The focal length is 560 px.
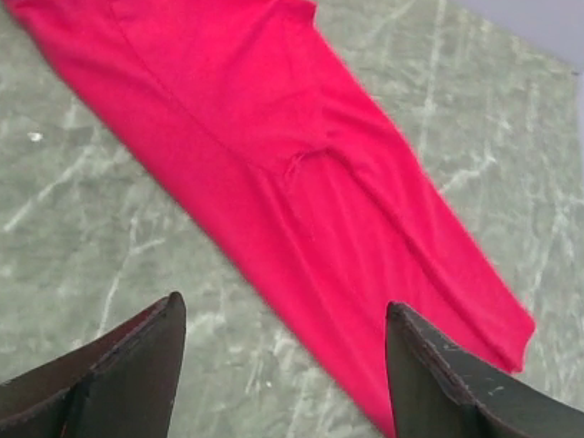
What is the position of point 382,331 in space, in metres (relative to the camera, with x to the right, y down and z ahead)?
(0.087, 0.108, 0.532)

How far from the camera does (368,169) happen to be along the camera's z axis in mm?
549

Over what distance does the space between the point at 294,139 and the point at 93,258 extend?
0.662ft

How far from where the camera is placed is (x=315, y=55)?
0.53 meters

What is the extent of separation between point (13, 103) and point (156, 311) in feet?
0.99

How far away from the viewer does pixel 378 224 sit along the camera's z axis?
0.55m

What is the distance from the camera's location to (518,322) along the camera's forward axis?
0.66 m

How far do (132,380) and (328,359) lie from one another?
0.40 meters

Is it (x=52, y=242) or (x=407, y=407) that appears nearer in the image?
(x=407, y=407)

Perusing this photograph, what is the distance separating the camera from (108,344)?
0.11 m

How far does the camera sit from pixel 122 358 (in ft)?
0.33

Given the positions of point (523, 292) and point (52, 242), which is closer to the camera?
point (52, 242)

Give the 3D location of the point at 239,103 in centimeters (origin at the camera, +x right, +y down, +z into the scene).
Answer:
(-4.3, -9.6, 47.5)

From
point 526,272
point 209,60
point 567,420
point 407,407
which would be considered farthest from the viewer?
point 526,272

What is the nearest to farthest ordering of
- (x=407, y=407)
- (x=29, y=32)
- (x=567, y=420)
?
(x=567, y=420) < (x=407, y=407) < (x=29, y=32)

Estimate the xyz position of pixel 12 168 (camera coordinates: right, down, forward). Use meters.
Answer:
(-0.181, -0.033, 0.368)

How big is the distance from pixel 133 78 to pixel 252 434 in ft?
0.94

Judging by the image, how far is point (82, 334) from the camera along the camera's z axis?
0.38 m

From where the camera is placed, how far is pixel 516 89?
77.1 centimetres

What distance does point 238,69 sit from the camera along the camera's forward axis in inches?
18.90

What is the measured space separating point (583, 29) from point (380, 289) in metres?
0.53

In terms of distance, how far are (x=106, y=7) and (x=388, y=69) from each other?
310 mm
